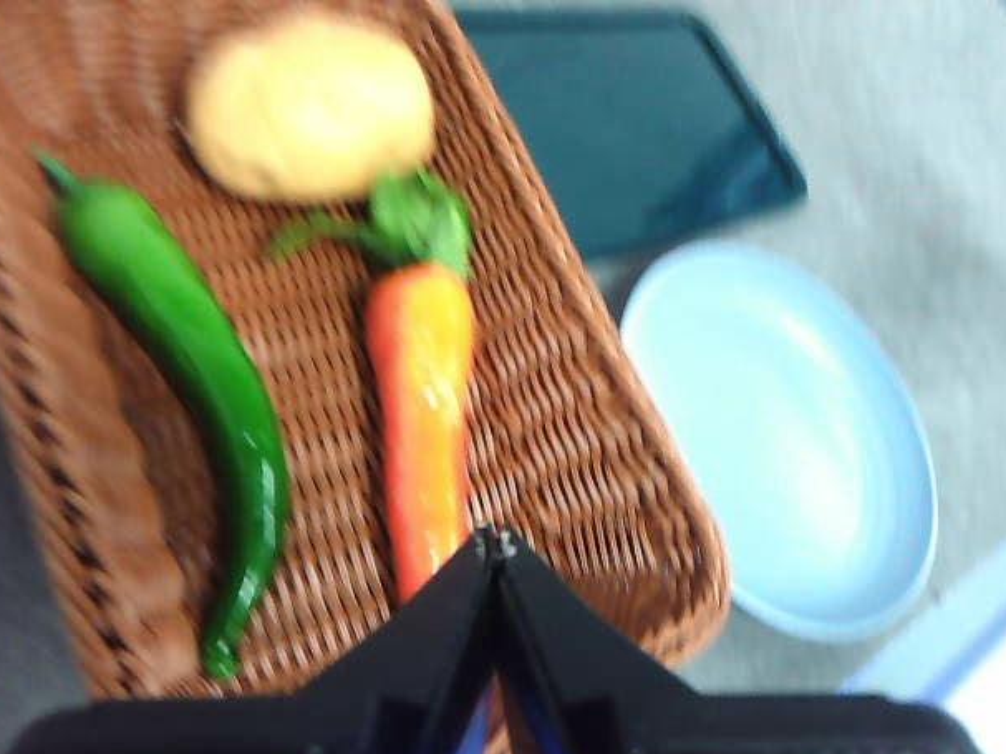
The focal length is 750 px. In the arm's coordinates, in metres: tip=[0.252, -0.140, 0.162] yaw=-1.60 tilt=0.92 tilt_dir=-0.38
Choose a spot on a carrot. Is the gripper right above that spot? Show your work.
Carrot: pixel (420, 423)
Going straight down, the gripper lands at: (309, 686)
Offset right in the image ≈ 0.023 m
Offset up in the image ≈ 0.085 m
Image right, in the arm's axes = (cos(yaw), sin(yaw)) = (cos(-1.60), sin(-1.60)) = (-0.029, -1.000)
Image up, in the arm's axes = (-sin(yaw), cos(yaw)) = (1.000, -0.029)
Move = offset right * image right + offset up * image up = 0.023 * (-0.029, -1.000) + 0.085 * (1.000, -0.029) = (0.084, -0.025) m
New position = tip + move = (0.252, -0.140) + (0.084, -0.025) = (0.336, -0.165) m
Distance to move = sqrt(0.084^2 + (-0.025)^2) = 0.088 m
Lined up (within 0.02 m)? 0.088 >= 0.02, so no
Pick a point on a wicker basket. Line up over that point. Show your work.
Wicker basket: pixel (615, 416)
Going straight down, the gripper lands at: (309, 686)
Offset right in the image ≈ 0.094 m
Offset up in the image ≈ 0.095 m
Image right, in the arm's axes = (cos(yaw), sin(yaw)) = (cos(-1.60), sin(-1.60)) = (-0.029, -1.000)
Image up, in the arm's axes = (-sin(yaw), cos(yaw)) = (1.000, -0.029)
Move = offset right * image right + offset up * image up = 0.094 * (-0.029, -1.000) + 0.095 * (1.000, -0.029) = (0.092, -0.097) m
New position = tip + move = (0.252, -0.140) + (0.092, -0.097) = (0.344, -0.237) m
Distance to move = sqrt(0.092^2 + (-0.097)^2) = 0.134 m
Lined up before the move (within 0.02 m)? 0.134 >= 0.02, so no
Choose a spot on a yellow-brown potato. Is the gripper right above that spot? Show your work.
Yellow-brown potato: pixel (309, 108)
Going straight down, the gripper lands at: (309, 686)
Offset right in the image ≈ -0.034 m
Offset up in the image ≈ 0.178 m
Image right, in the arm's axes = (cos(yaw), sin(yaw)) = (cos(-1.60), sin(-1.60)) = (-0.029, -1.000)
Image up, in the arm's axes = (-sin(yaw), cos(yaw)) = (1.000, -0.029)
Move = offset right * image right + offset up * image up = -0.034 * (-0.029, -1.000) + 0.178 * (1.000, -0.029) = (0.179, 0.029) m
New position = tip + move = (0.252, -0.140) + (0.179, 0.029) = (0.431, -0.111) m
Distance to move = sqrt(0.179^2 + 0.029^2) = 0.181 m
Lined up (within 0.02 m)? 0.181 >= 0.02, so no
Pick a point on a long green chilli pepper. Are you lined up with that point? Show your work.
Long green chilli pepper: pixel (186, 355)
Going straight down, the gripper lands at: (309, 686)
Offset right in the image ≈ -0.057 m
Offset up in the image ≈ 0.091 m
Image right, in the arm's axes = (cos(yaw), sin(yaw)) = (cos(-1.60), sin(-1.60)) = (-0.029, -1.000)
Image up, in the arm's axes = (-sin(yaw), cos(yaw)) = (1.000, -0.029)
Move = offset right * image right + offset up * image up = -0.057 * (-0.029, -1.000) + 0.091 * (1.000, -0.029) = (0.093, 0.054) m
New position = tip + move = (0.252, -0.140) + (0.093, 0.054) = (0.345, -0.086) m
Distance to move = sqrt(0.093^2 + 0.054^2) = 0.108 m
Lined up (within 0.02 m)? 0.108 >= 0.02, so no
